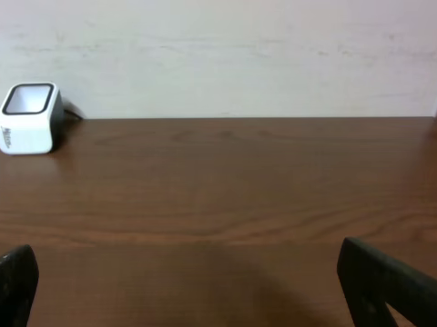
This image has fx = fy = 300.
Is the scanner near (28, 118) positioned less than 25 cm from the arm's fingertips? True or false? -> false
